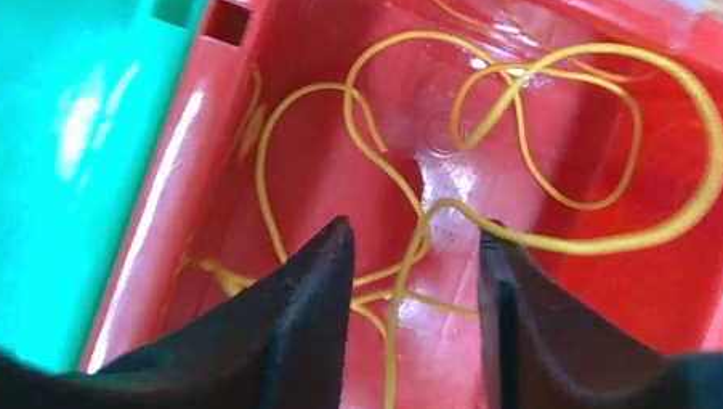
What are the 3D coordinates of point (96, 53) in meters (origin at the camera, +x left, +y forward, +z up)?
(0.071, 0.194, 0.041)

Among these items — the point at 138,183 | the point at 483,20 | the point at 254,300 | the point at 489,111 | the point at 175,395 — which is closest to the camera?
the point at 175,395

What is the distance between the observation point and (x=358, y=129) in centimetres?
19.9

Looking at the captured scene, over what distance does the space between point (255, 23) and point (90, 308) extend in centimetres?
5.7

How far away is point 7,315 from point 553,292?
164 millimetres

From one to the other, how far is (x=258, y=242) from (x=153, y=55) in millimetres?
91

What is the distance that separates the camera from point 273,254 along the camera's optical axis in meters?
0.205

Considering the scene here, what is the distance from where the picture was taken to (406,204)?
204mm

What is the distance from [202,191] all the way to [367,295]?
0.091m

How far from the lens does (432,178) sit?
0.203m

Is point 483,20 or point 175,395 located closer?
point 175,395

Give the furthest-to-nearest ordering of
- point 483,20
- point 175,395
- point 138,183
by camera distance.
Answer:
1. point 483,20
2. point 138,183
3. point 175,395

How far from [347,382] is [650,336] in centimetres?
9.4

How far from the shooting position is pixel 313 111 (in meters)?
0.198

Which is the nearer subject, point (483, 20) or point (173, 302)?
point (173, 302)

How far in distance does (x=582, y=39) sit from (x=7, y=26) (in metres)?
0.150

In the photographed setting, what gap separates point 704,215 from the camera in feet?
0.466

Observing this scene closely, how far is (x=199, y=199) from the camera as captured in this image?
126 millimetres

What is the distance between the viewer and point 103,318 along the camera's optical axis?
0.417 feet

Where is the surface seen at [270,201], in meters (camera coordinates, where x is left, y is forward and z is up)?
(0.025, 0.202, 0.001)

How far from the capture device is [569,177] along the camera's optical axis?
0.666 feet

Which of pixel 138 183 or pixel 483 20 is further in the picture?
pixel 483 20

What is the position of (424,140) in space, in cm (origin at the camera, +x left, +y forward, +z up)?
(-1.9, 20.1, 1.9)
